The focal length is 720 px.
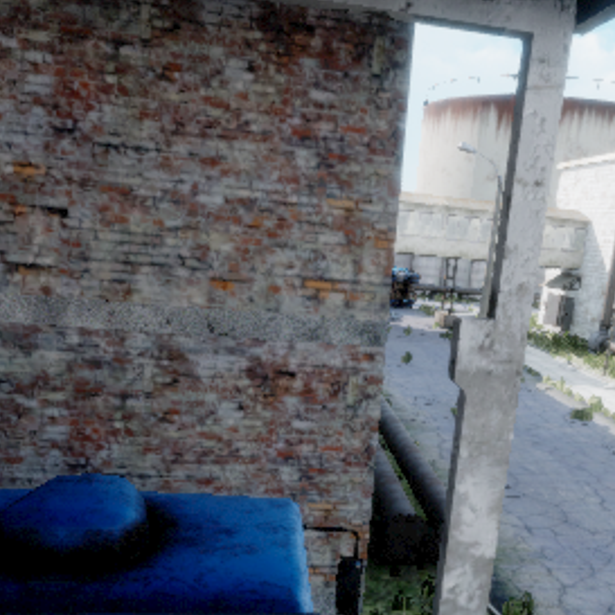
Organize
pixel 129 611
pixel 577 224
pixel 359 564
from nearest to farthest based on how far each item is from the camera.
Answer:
pixel 129 611 → pixel 359 564 → pixel 577 224

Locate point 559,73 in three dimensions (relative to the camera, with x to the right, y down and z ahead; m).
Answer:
(2.49, -2.20, 7.40)

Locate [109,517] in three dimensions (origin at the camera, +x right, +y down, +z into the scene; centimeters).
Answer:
(-112, 121, 409)

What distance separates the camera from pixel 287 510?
4.99 m

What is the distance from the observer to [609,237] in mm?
43778

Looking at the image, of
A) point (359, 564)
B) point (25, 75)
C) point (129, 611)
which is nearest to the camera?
point (129, 611)

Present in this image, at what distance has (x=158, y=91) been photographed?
26.2 ft

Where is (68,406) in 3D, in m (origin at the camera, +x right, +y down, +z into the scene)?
(-2.60, 1.16, 8.25)

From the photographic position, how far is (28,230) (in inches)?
317

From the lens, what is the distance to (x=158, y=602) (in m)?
3.75

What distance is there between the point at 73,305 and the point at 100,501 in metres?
4.21

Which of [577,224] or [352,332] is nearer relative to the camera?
[352,332]

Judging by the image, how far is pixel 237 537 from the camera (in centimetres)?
446

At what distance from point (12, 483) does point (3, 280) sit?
2229mm

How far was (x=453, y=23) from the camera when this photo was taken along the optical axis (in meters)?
7.43

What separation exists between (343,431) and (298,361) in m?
0.99

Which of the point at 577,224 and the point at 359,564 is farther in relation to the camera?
the point at 577,224

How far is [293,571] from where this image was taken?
4055 millimetres

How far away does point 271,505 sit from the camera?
509 centimetres

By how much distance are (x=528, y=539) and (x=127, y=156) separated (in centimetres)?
1029

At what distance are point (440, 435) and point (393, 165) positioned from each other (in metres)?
14.2

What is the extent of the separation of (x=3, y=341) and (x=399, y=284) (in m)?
50.8

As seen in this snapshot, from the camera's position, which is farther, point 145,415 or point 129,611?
point 145,415
